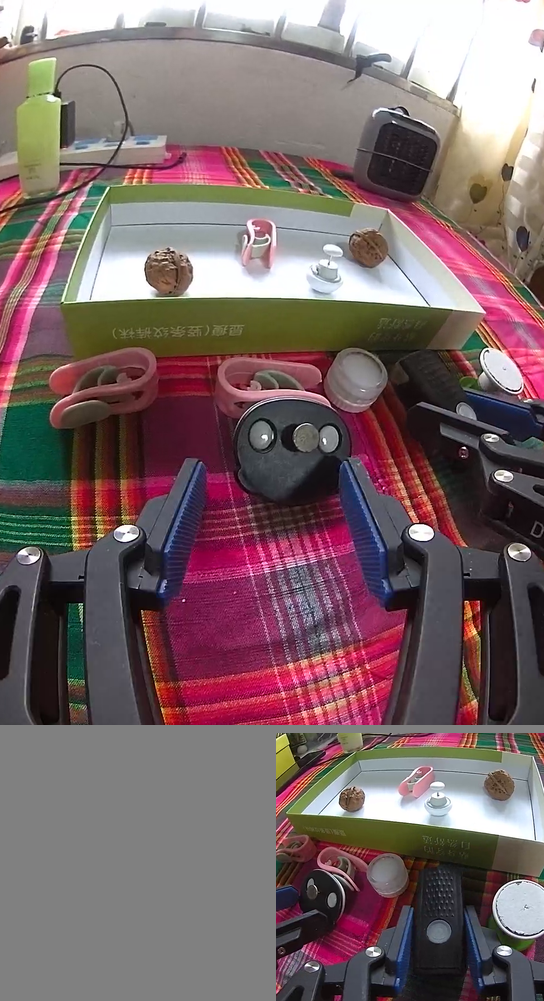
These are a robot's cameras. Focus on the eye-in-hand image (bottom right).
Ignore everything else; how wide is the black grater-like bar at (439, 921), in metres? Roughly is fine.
~0.03 m.
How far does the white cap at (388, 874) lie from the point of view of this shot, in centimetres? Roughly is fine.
~13 cm.
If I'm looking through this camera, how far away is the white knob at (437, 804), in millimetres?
~180 mm.
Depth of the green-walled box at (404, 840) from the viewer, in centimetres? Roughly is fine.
~15 cm.
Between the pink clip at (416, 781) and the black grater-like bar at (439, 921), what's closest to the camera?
The black grater-like bar.
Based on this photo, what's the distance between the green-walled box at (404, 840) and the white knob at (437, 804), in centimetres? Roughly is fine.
~5 cm.
